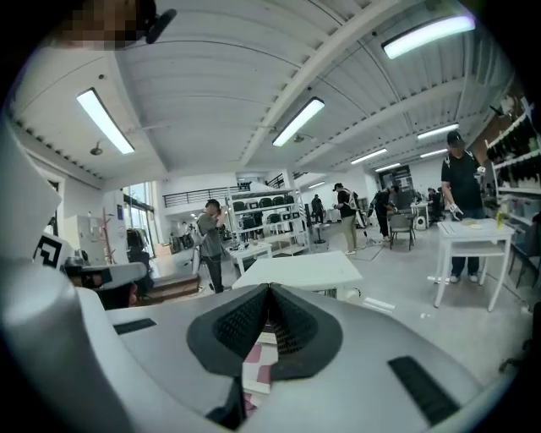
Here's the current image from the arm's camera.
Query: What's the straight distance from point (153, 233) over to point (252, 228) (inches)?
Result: I get 204.3 in.
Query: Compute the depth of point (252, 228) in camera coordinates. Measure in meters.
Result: I'd say 2.762 m.
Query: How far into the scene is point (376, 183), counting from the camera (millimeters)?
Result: Its depth is about 4468 mm.
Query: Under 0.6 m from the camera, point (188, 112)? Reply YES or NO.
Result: NO
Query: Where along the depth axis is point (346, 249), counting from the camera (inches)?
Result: 117.5 in.
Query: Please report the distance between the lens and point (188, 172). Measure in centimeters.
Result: It's 259.4 cm away.
